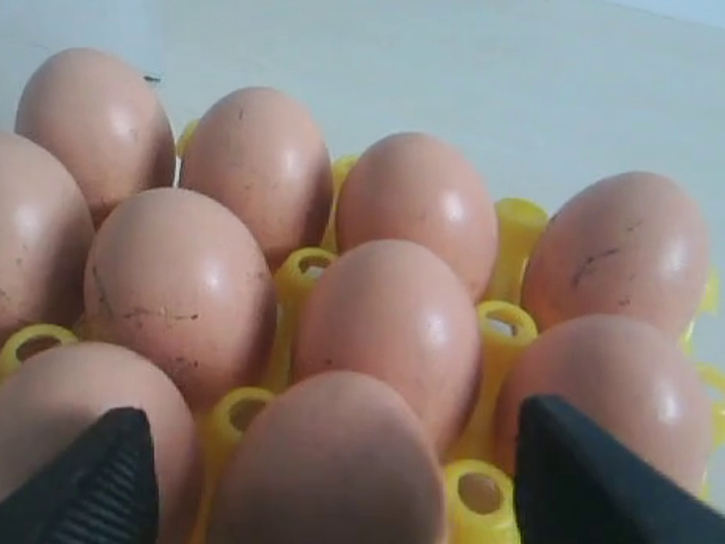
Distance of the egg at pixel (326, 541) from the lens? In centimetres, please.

11.7

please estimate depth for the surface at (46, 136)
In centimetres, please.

18.9

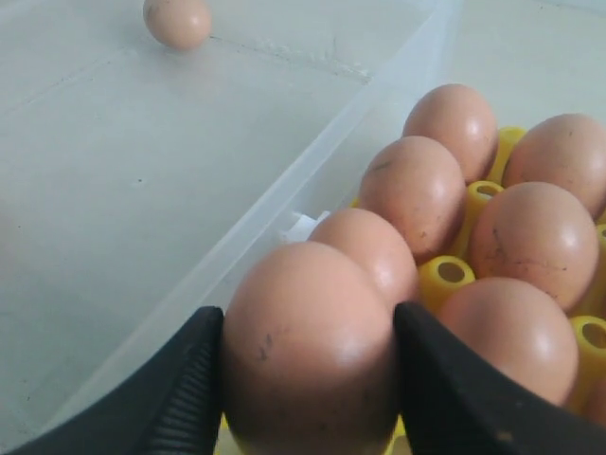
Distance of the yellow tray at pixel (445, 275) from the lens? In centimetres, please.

16.7

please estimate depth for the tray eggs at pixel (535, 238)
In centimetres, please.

15.0

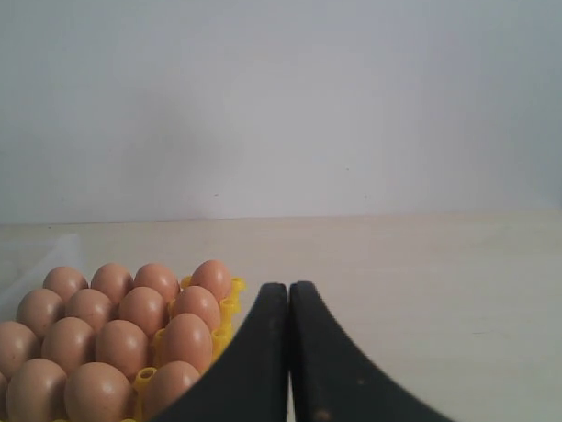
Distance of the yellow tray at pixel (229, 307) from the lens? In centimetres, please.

41.7

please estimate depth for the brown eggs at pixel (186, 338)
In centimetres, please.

34.6

